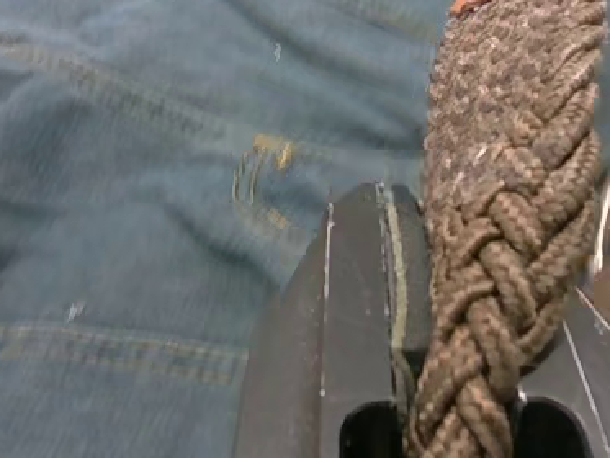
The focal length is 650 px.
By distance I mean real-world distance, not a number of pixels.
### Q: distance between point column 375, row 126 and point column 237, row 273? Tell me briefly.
Somewhere around 0.075m.

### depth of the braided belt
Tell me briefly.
0.068m, roughly.

